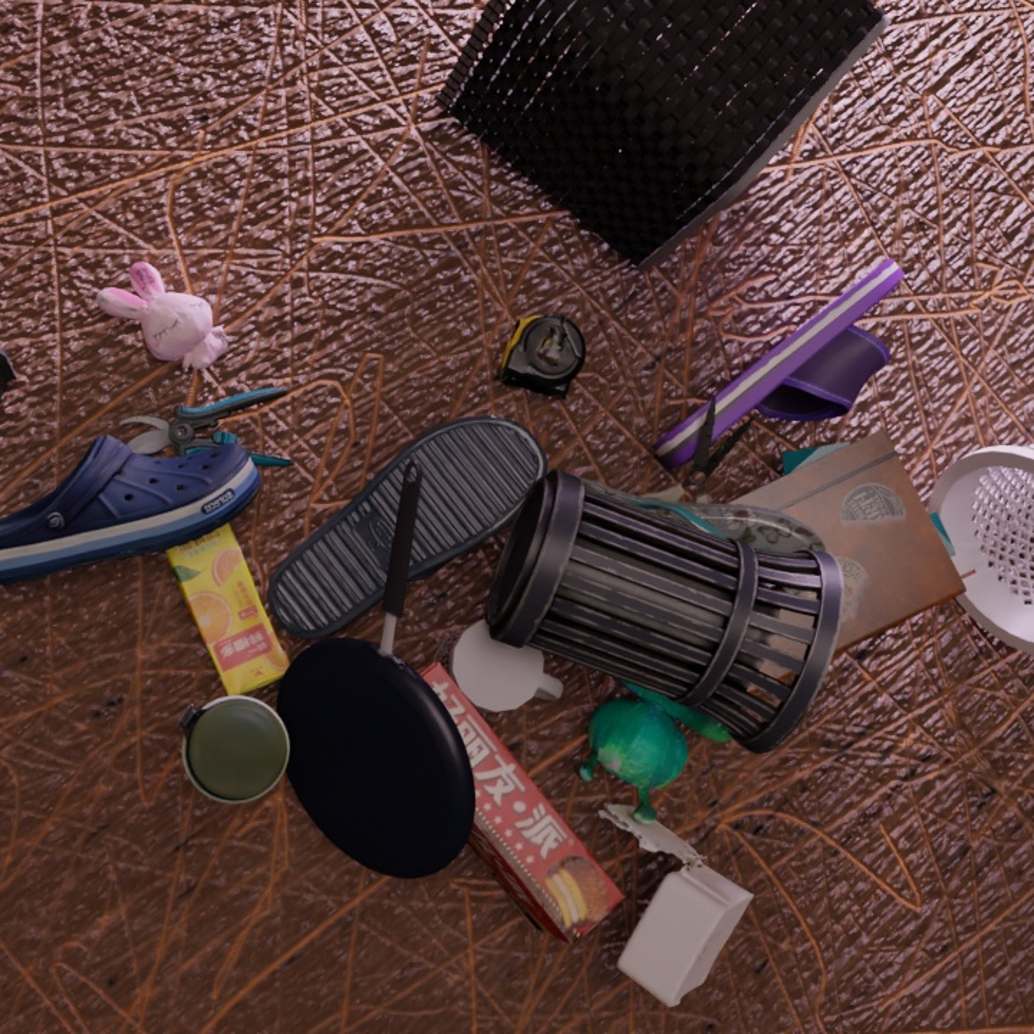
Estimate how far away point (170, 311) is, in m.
1.09
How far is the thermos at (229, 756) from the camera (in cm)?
97.7
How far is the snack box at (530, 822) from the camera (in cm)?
106.1
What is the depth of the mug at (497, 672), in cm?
109.2
